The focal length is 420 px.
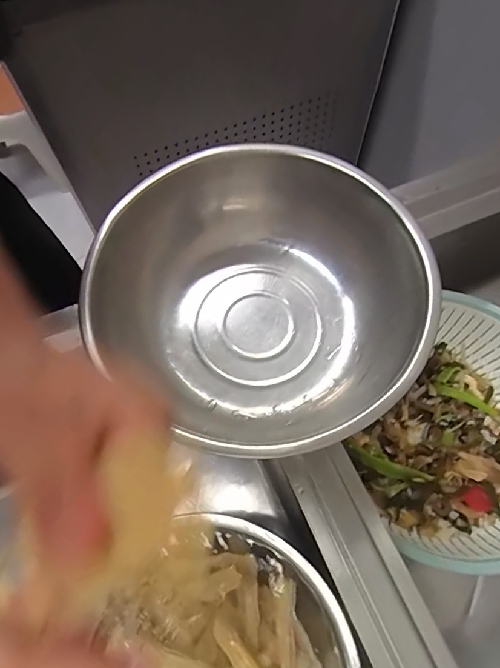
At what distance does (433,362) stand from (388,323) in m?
0.252

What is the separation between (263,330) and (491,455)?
0.328 meters

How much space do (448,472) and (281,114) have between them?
843 millimetres

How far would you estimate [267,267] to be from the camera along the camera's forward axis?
0.394 meters

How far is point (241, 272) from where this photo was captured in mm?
396

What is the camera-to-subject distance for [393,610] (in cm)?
29.0

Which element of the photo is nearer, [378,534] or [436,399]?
[378,534]

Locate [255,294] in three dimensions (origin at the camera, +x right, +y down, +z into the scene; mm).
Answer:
(5, -37, 390)

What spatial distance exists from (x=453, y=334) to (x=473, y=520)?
0.707 feet

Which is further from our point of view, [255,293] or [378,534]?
[255,293]

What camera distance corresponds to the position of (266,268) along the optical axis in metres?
0.394

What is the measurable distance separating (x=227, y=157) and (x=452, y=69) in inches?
37.34

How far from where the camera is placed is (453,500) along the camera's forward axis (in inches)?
18.61

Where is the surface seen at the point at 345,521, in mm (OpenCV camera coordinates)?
(70, 138, 313)

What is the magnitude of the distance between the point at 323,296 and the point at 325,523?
0.187 metres

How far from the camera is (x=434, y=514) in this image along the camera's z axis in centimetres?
46.5

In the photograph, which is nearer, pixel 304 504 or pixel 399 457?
pixel 304 504

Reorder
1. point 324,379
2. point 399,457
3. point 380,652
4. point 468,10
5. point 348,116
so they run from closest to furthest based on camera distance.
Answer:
point 380,652 → point 324,379 → point 399,457 → point 468,10 → point 348,116

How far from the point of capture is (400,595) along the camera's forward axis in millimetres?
295

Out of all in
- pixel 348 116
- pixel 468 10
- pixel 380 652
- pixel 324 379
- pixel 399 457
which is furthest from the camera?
pixel 348 116

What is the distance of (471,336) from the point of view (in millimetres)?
533

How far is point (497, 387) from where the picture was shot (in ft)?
1.748

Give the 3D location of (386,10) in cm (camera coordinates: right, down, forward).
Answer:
(26.4, -62.5, 81.8)
